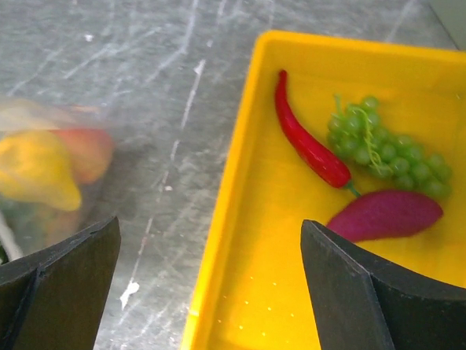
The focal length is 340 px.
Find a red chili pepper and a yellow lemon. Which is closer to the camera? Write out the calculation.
Red chili pepper: at (322, 161), depth ≈ 36.5 cm
Yellow lemon: at (29, 166), depth ≈ 30.1 cm
Compare the depths: 30.1 < 36.5
Closer to the camera: yellow lemon
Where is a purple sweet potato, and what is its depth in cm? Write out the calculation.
Position in the image: (392, 213)
Endpoints: (381, 190), (386, 237)
Size in the image = √((386 - 381)² + (237 - 190)²) = 47 px
Real size ≈ 4.6 cm
Depth = focal length · real size / size in the image = 340 · 4.6 / 47 = 33.3 cm
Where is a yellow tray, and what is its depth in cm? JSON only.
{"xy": [438, 87], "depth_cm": 37.4}
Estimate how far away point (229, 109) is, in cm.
43.0
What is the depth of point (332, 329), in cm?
10.7
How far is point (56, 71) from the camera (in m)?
0.487
